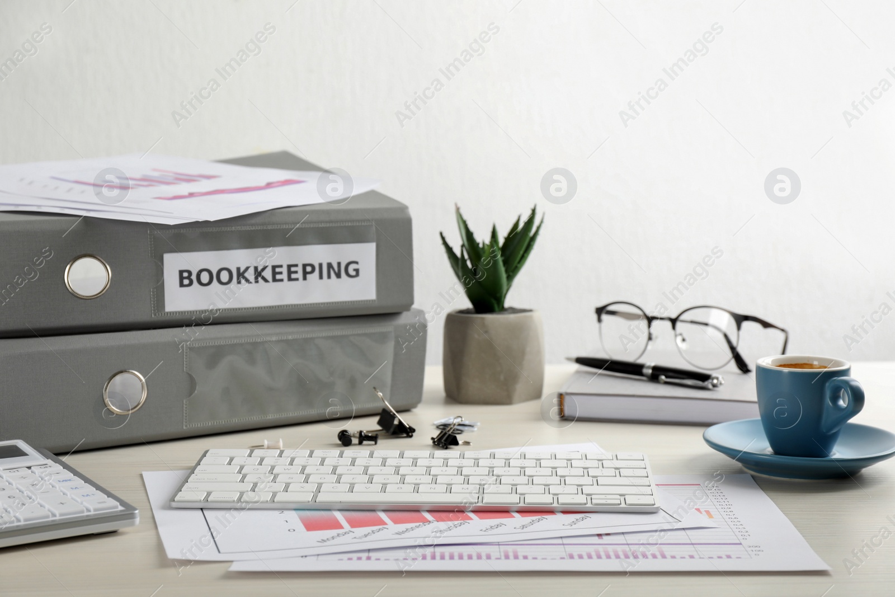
Looking at the notebook and the space bar key at pixel x=393, y=498, what sits nearer the lens is the space bar key.
Looking at pixel x=31, y=332 and the printed chart document at pixel x=615, y=550, what sits nearer the lens is the printed chart document at pixel x=615, y=550.
Looking at pixel x=78, y=353 and the black pen, what sits nearer the lens is pixel x=78, y=353.
